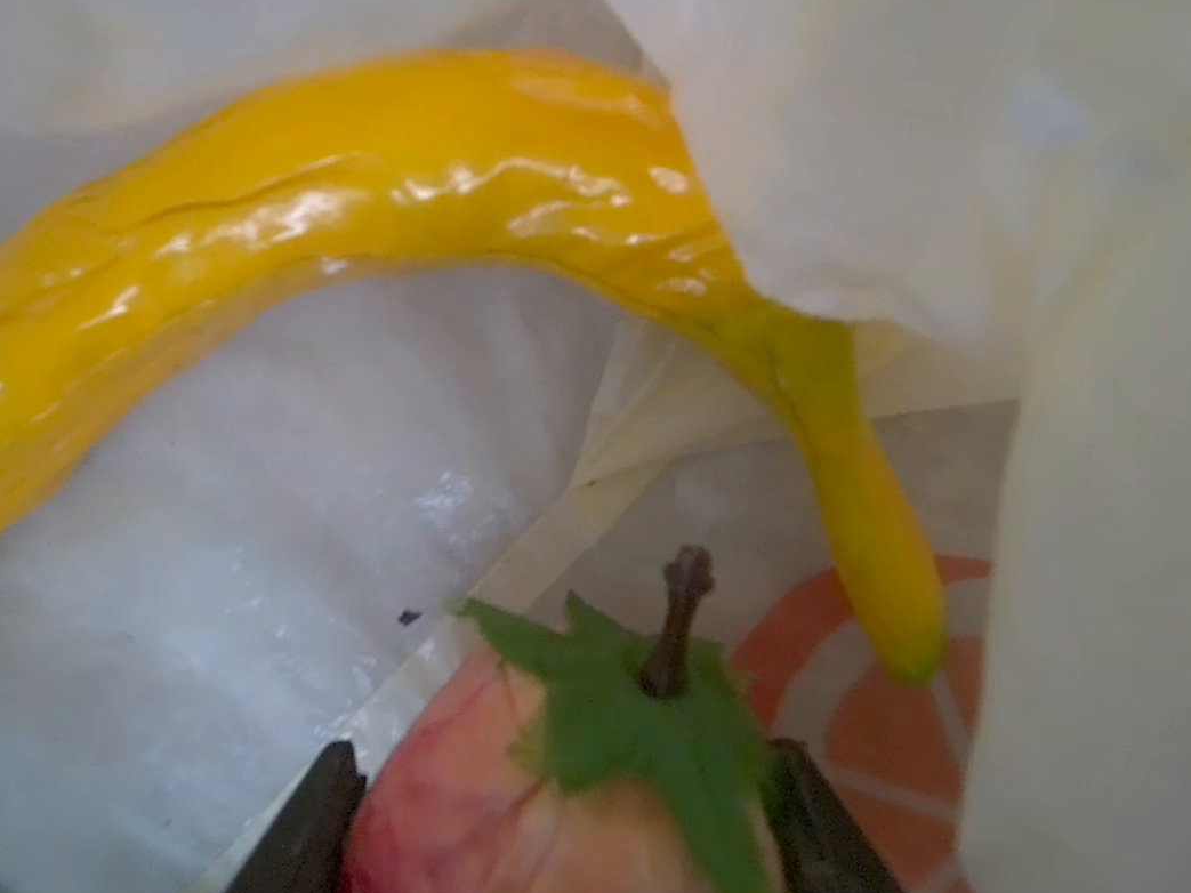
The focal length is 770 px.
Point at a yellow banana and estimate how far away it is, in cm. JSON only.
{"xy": [423, 160], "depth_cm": 10.1}
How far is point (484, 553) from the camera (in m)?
0.126
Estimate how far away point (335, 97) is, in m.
0.104
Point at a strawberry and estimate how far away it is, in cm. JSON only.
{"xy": [560, 845], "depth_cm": 7.0}
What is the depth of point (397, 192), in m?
0.102
